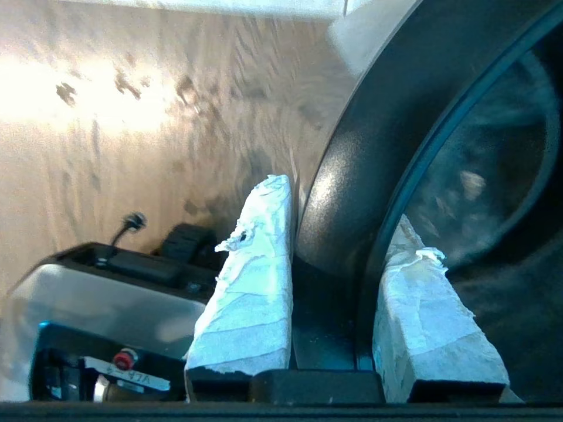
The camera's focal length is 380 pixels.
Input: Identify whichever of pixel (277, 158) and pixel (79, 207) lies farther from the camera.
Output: pixel (79, 207)
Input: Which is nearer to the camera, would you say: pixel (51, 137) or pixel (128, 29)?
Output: pixel (128, 29)
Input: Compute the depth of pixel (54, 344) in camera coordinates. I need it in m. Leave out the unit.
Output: 0.556
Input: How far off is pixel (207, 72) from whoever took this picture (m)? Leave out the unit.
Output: 0.632
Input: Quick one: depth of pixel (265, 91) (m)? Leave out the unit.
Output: 0.618
